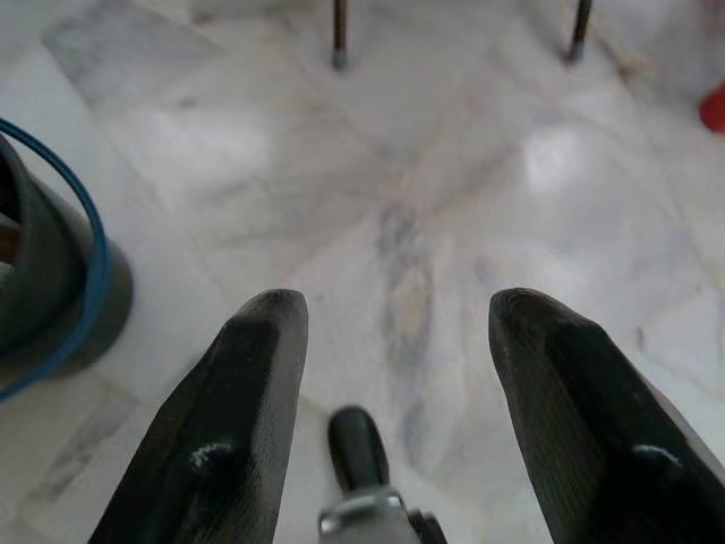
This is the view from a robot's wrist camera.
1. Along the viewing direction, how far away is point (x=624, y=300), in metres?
0.683 m
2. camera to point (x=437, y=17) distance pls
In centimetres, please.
83.8 cm
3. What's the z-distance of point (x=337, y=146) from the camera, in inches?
29.3 in
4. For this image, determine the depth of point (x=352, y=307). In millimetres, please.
658 mm
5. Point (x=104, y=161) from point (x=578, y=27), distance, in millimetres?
810 mm
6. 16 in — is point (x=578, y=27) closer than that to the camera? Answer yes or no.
No
